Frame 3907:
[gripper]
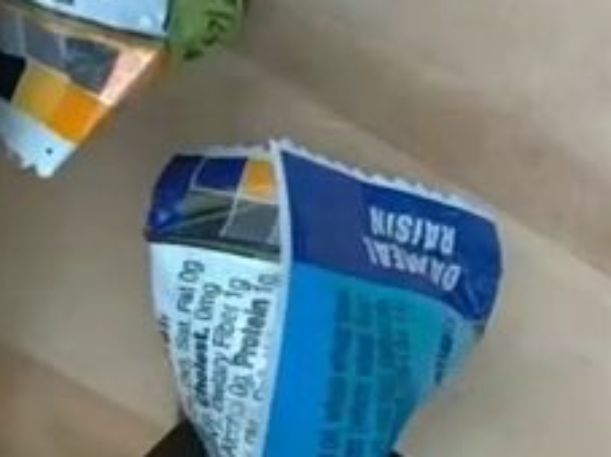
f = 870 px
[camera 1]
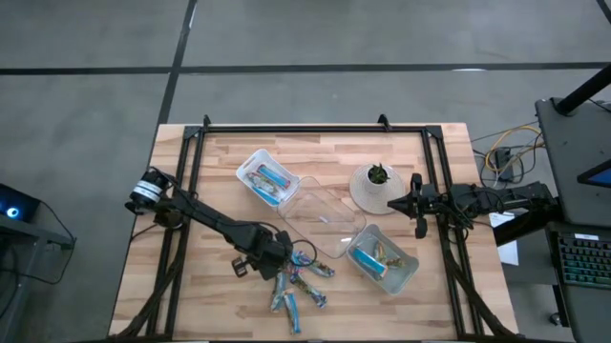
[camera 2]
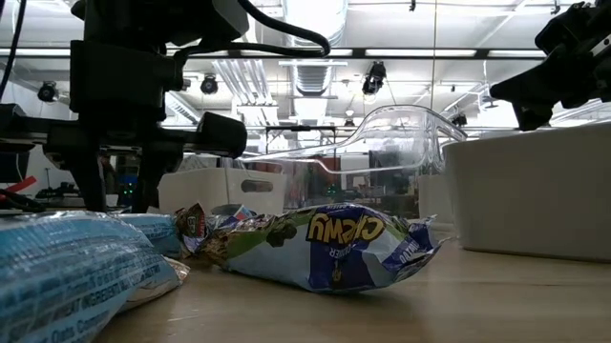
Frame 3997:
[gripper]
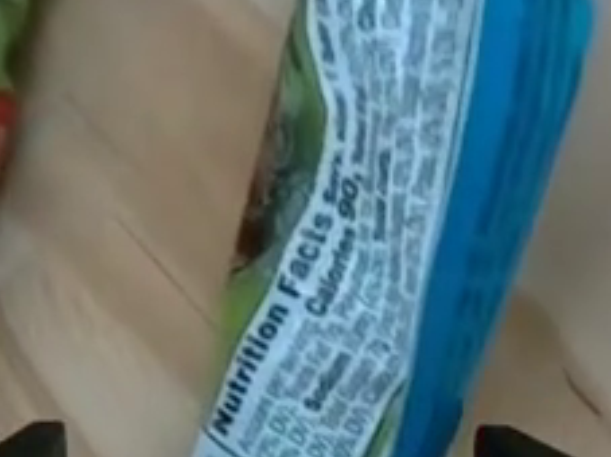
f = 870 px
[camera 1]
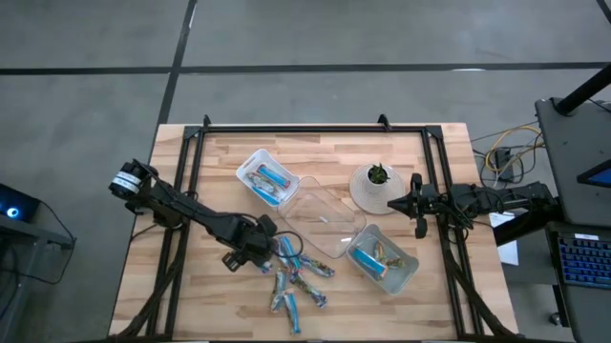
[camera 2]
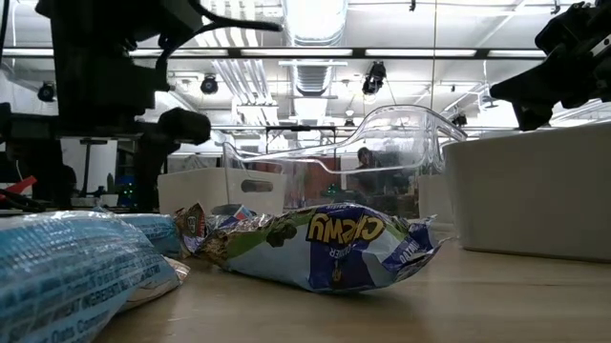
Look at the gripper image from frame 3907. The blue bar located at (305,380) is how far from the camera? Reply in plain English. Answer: 3.0 inches.
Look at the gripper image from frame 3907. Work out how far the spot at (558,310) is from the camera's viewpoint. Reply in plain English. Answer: Estimated at 4.3 inches.
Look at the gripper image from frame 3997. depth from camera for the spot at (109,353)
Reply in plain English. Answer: It's about 4.7 inches away.
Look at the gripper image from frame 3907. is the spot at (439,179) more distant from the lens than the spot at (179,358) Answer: yep
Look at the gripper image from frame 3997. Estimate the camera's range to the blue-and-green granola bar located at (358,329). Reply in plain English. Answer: 3.6 inches.
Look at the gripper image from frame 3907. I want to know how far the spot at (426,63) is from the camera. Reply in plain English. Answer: Roughly 4.1 inches.
